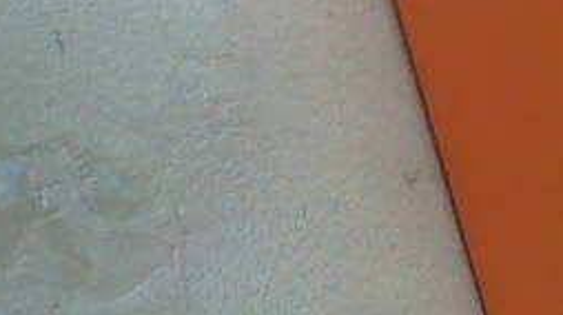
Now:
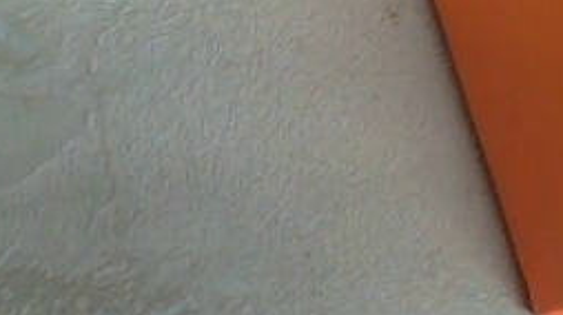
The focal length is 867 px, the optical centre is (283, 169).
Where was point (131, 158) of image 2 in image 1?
[203, 284]
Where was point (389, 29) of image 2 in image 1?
[406, 192]
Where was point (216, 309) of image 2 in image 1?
out of view
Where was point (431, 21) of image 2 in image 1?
[440, 186]
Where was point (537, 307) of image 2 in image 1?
out of view
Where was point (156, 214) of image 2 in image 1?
out of view
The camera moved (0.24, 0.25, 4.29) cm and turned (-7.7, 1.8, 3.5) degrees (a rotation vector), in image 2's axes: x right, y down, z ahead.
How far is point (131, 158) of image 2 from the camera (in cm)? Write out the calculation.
Match in image 1: (203, 284)
Lens distortion: small
Corrected for the turn = (203, 284) rotated by (7.7, -1.8, -3.5) degrees = (180, 173)
Shift in x = 180 - 131 = 49 px
Pixels from centre = 180 - 283 = -103 px
Depth = (focal length * move right - pixels from centre * move ahead) / shift = (867 * 0.24 - (-103) * 4.29) / 49 = (208.08 - (-441.87)) / 49 = 649.95 / 49 = 13.3 cm
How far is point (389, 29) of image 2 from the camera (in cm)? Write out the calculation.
Match in image 1: (406, 192)
Lens distortion: small
Corrected for the turn = (406, 192) rotated by (7.7, -1.8, -3.5) degrees = (377, 69)
Shift in y = 69 - 29 = 40 px
Pixels from centre = 69 - 169 = -100 px
Depth = (focal length * move down - pixels from centre * move ahead) / shift = (867 * 0.25 - (-100) * 4.29) / 40 = (216.75 - (-429)) / 40 = 645.75 / 40 = 16.1 cm
